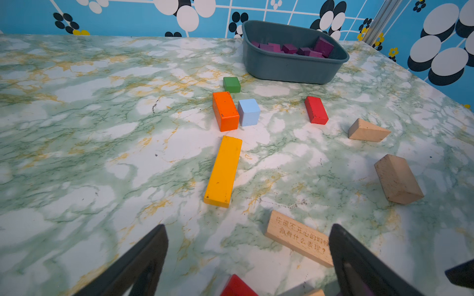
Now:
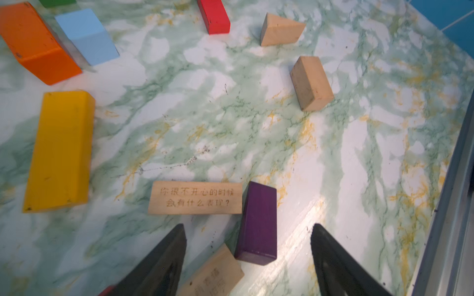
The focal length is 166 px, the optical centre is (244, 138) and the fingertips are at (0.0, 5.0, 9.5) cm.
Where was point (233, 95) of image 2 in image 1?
[326, 168]
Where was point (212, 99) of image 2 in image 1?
[311, 167]
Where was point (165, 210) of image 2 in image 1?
[278, 234]
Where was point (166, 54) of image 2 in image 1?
[283, 129]
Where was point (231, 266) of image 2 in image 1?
out of view
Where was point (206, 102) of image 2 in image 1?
[306, 168]
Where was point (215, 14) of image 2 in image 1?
[319, 112]
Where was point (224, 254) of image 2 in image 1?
[319, 295]
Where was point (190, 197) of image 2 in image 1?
[295, 232]
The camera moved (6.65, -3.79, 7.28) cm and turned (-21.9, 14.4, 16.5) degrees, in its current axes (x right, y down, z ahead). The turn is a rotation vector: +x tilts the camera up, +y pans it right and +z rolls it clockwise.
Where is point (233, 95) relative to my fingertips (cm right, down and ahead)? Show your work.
In image 1: (326, 168)
Lens distortion: small
Corrected for the turn = (326, 168) rotated by (21.9, -14.4, -16.5) degrees = (276, 87)
Shift in x = 276 − 233 = 43 px
Pixels from centre = 276 − 244 = 32 px
Depth = (focal length × move right − pixels from centre × move ahead) ÷ shift = (166 × 6.65 − 32 × 7.28) ÷ 43 = (1103.9 − 232.96) ÷ 43 = 870.94 ÷ 43 = 20.3 cm
Right of the camera ≈ -1.4 cm
Down from the camera ≈ -4.9 cm
Offset = (right, down, depth) − fingertips = (-1.4, -4.9, 20.3) − (0.0, 5.0, 9.5) = (-1.4, -9.9, 10.8) cm
Is that point where the fingertips would close? no
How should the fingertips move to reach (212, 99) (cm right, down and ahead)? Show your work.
In image 1: (311, 167)
Lens distortion: small
Corrected for the turn = (311, 167) rotated by (21.9, -14.4, -16.5) degrees = (263, 90)
Shift in x = 263 − 212 = 51 px
Pixels from centre = 263 − 244 = 19 px
Depth = (focal length × move right − pixels from centre × move ahead) ÷ shift = (166 × 6.65 − 19 × 7.28) ÷ 51 = (1103.9 − 138.32) ÷ 51 = 965.58 ÷ 51 = 18.9 cm
Right of the camera ≈ -3.6 cm
Down from the camera ≈ -4.2 cm
Offset = (right, down, depth) − fingertips = (-3.6, -4.2, 18.9) − (0.0, 5.0, 9.5) = (-3.6, -9.2, 9.4) cm
Is that point where the fingertips would close? no
